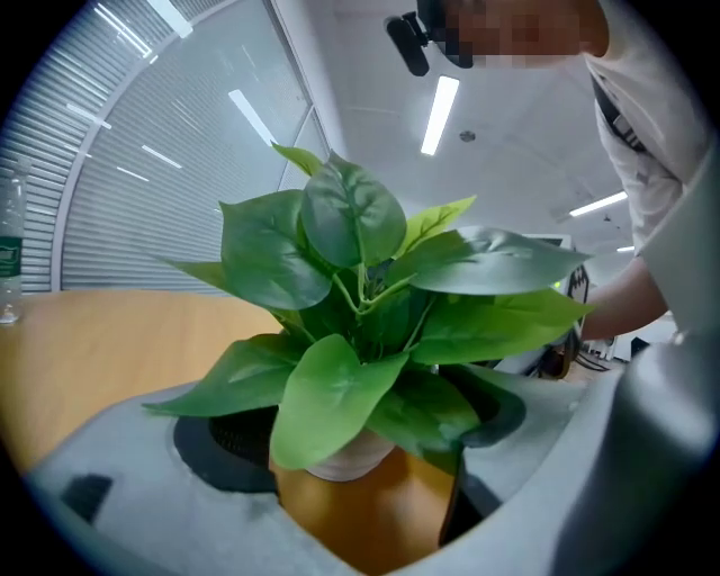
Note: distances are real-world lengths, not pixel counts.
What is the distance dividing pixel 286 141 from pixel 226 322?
1.416m

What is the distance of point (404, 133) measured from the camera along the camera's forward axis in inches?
83.06

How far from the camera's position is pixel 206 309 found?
14.12 inches

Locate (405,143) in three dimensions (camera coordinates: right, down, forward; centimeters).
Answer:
(74.6, -238.2, 230.8)

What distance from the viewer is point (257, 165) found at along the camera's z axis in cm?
84.8

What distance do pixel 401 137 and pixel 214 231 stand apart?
297.2 centimetres

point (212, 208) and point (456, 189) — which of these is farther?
point (456, 189)

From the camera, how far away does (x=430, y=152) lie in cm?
198.9

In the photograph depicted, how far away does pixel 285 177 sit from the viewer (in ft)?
3.813

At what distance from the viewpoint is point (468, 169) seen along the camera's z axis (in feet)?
7.847

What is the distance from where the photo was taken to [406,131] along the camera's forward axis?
2.053 m

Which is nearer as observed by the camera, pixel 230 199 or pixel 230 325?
pixel 230 325

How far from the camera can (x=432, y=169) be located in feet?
8.842

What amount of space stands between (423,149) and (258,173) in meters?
2.262

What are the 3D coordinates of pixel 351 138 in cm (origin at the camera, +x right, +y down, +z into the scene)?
(-16.2, -250.7, 237.0)

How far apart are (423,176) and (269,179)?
9.940 ft

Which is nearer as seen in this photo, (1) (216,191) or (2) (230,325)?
(2) (230,325)

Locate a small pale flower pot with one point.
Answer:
[349, 459]
